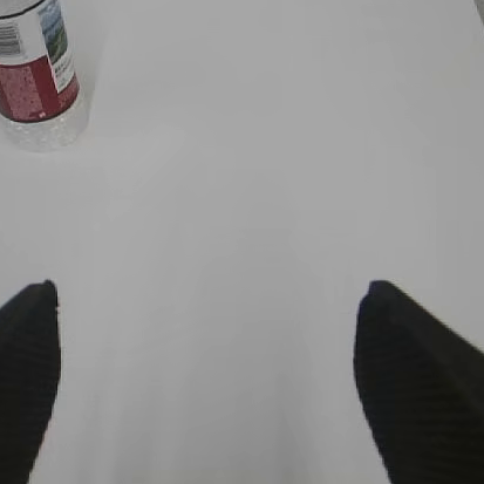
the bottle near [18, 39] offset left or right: 4.4 in to the left
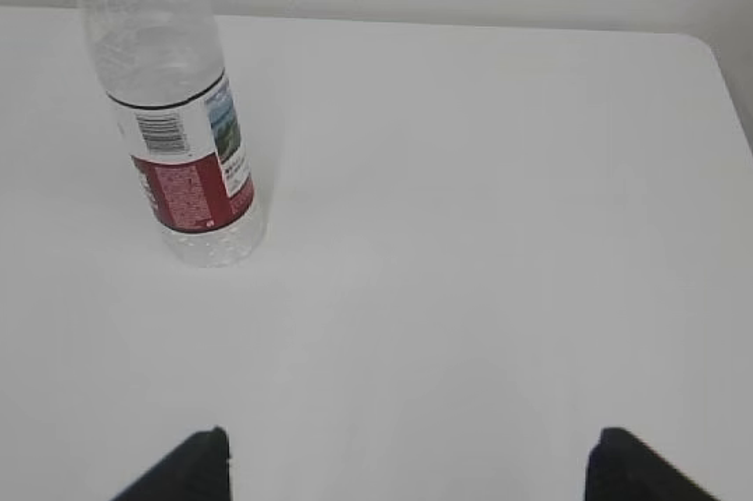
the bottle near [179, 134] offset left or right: 4.4 in to the left
